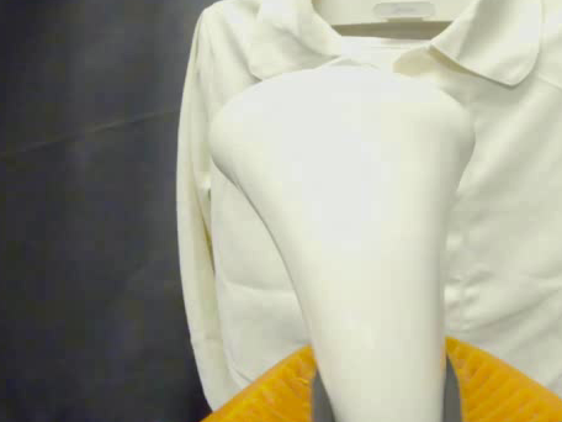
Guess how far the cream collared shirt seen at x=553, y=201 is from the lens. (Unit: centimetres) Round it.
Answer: Around 25 cm.
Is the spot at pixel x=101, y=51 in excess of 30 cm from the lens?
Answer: Yep.
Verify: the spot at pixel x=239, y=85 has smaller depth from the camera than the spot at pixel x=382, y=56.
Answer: Nope.
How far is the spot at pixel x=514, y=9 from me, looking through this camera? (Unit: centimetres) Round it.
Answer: Around 23 cm.
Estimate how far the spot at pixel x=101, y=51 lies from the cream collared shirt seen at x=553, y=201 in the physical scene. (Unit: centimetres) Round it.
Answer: Around 54 cm.
